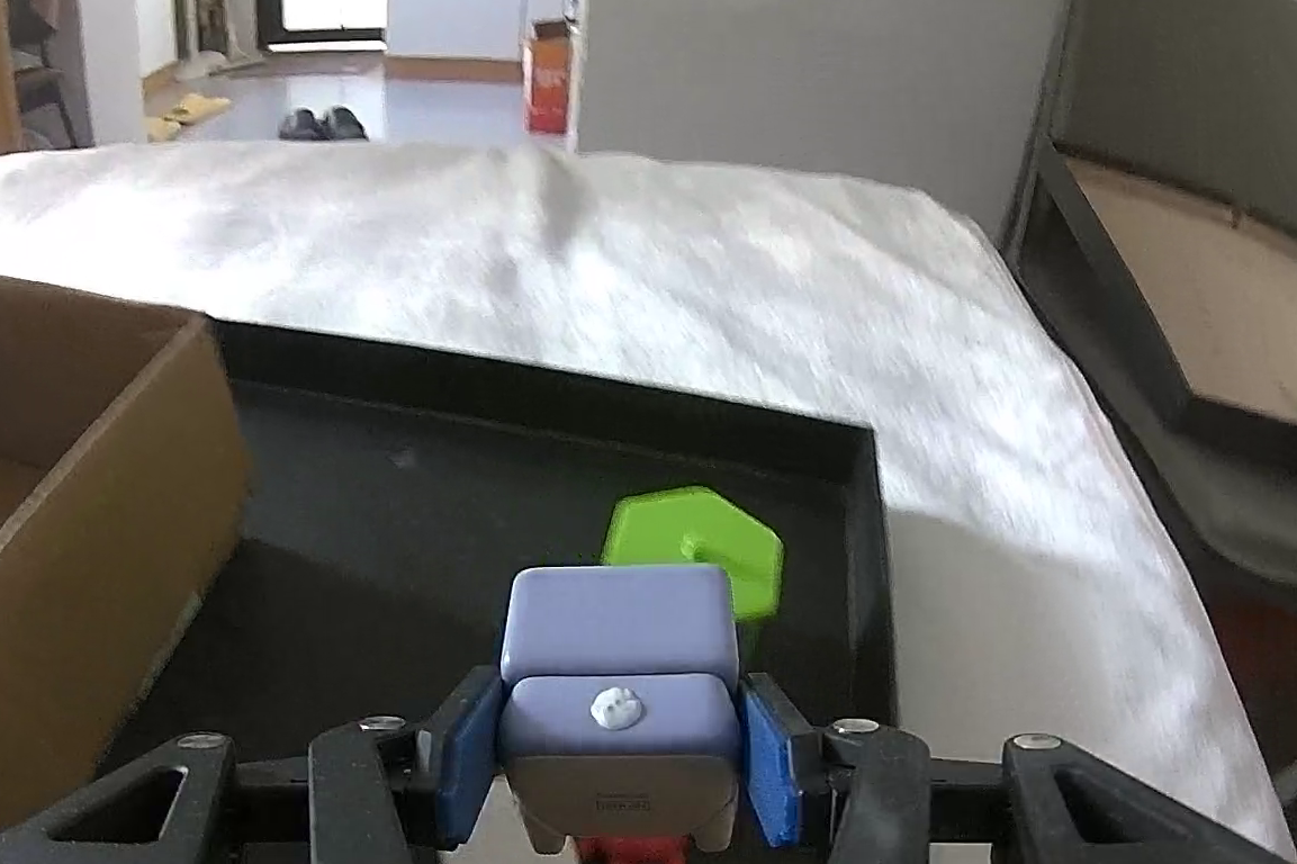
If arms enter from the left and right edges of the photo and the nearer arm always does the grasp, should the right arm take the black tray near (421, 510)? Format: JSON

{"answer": "no"}

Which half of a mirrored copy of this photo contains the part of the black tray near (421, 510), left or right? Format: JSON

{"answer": "right"}

